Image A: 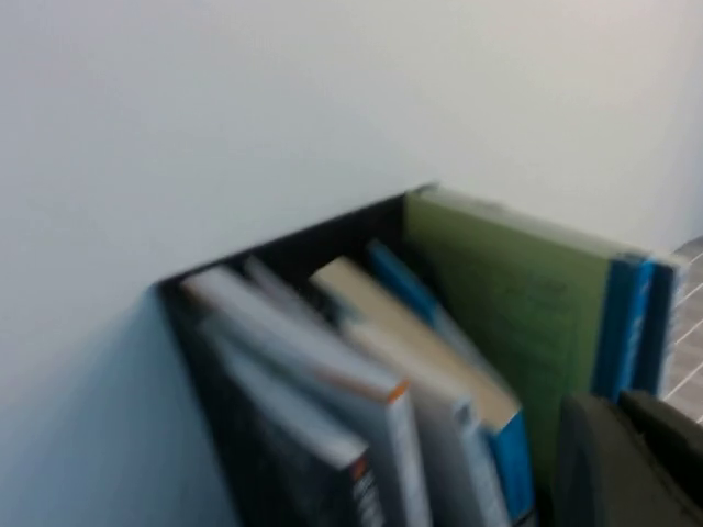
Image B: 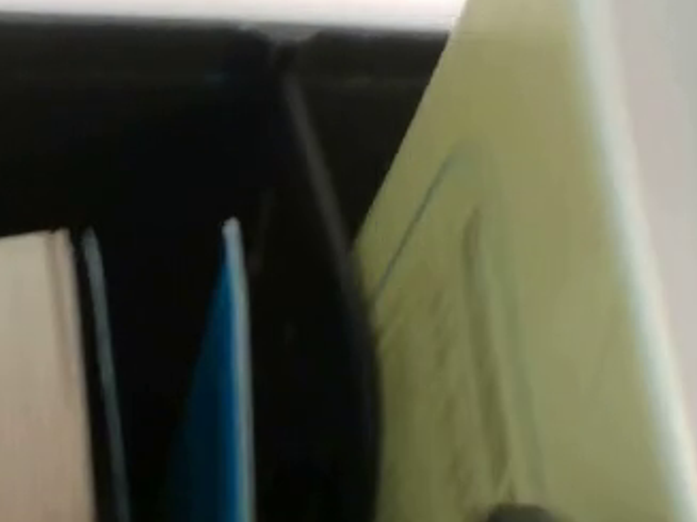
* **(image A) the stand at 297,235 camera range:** 19.5 in.
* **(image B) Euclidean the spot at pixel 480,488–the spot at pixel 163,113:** 4.9 in.
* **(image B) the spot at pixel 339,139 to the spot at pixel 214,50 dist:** 1.4 in.
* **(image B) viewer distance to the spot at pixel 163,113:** 10.2 in.
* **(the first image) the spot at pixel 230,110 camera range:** 17.1 in.
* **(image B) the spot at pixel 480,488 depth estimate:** 6.5 in.
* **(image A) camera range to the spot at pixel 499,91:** 23.7 in.
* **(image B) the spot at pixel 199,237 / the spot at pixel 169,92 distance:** 1.5 in.
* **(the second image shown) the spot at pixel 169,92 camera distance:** 10.1 in.
